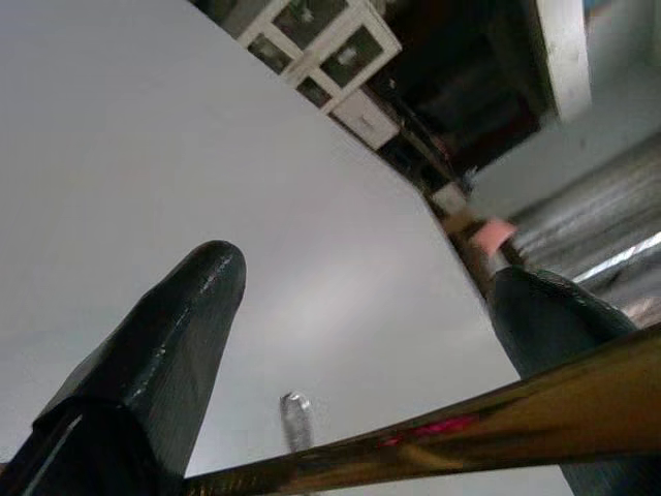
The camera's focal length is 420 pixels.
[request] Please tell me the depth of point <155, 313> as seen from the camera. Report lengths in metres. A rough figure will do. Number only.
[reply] 0.07
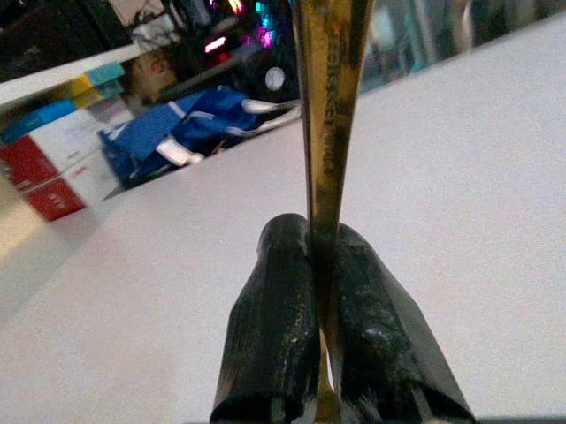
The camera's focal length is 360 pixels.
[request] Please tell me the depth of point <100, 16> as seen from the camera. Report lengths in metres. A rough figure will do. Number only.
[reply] 1.04
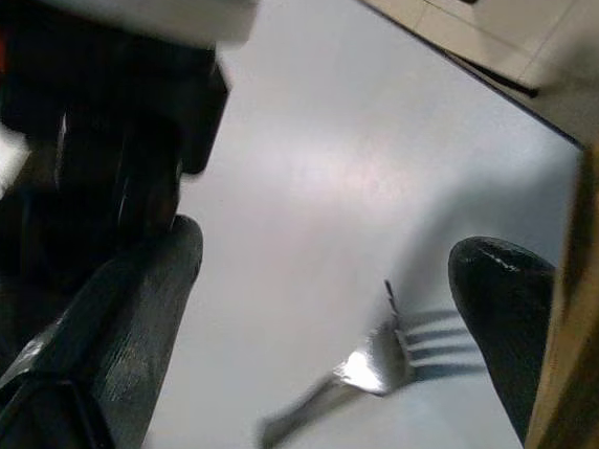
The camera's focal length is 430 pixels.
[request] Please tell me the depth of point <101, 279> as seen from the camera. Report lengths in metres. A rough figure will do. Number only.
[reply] 0.07
